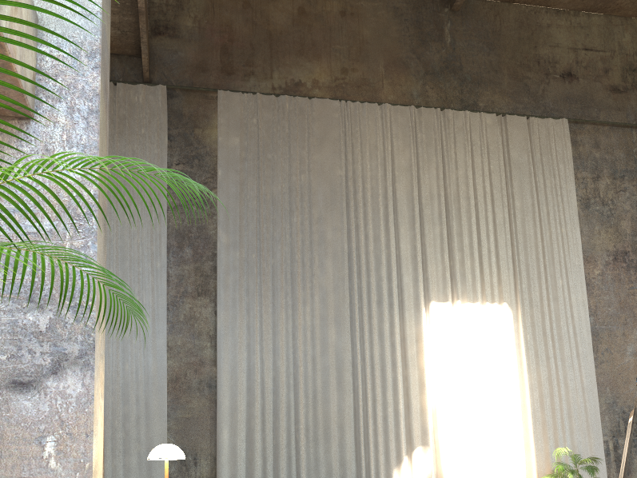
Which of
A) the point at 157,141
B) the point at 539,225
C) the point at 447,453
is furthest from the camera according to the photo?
the point at 539,225

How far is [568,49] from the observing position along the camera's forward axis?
16927 millimetres

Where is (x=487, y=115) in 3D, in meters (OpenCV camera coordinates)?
(3.65, -2.62, 15.66)

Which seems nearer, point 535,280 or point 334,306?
point 334,306

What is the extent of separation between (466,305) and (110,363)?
22.8 ft

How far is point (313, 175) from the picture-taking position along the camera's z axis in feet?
47.1

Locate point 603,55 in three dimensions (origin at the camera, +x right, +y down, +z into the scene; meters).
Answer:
(6.64, -4.21, 17.07)

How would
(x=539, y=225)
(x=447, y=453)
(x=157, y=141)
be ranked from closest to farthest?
1. (x=447, y=453)
2. (x=157, y=141)
3. (x=539, y=225)

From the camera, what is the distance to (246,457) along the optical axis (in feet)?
40.3

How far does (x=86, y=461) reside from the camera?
13.1 ft

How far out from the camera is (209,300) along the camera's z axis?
1324 centimetres

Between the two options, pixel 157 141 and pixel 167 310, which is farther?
pixel 157 141

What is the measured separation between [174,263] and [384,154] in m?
4.83

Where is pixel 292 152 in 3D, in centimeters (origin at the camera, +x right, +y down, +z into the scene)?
(-52, -169, 1441)

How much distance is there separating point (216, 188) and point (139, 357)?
366 centimetres

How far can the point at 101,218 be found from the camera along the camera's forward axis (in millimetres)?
4729

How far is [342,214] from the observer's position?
14187 millimetres

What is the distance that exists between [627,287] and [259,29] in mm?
9552

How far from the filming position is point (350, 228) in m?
14.1

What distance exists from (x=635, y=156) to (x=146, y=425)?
1221 cm

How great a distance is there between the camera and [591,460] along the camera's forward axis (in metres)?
13.5

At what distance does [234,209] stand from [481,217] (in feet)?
16.7
